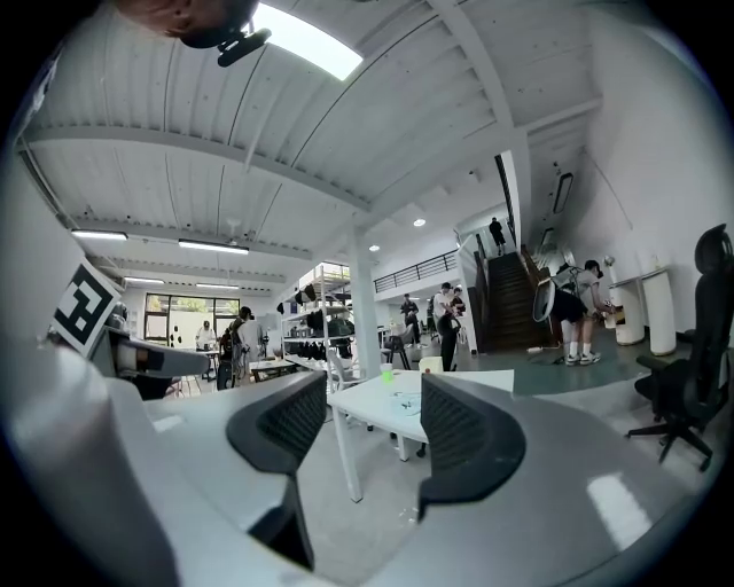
Q: Measure the straight-line distance from the spot at x=241, y=237 to the spot located at x=406, y=401. Answer in metres. Answer in JSON.
A: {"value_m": 3.51}
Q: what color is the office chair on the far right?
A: black
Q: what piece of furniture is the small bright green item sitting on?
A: the white table
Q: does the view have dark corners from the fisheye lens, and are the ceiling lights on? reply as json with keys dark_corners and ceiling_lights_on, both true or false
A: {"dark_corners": true, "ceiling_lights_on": true}
Q: Identify whichever of the spot at x=369, y=365 and the spot located at x=406, y=401 lies farther from the camera. Answer in JSON.
A: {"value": "spot at x=369, y=365"}
Q: Work out how much farther the spot at x=241, y=237 lies from the camera than the spot at x=466, y=405 does. Answer in metres. Answer in JSON.
A: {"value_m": 2.59}
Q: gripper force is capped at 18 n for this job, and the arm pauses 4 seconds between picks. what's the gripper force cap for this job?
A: the gripper force is capped at 18 n.
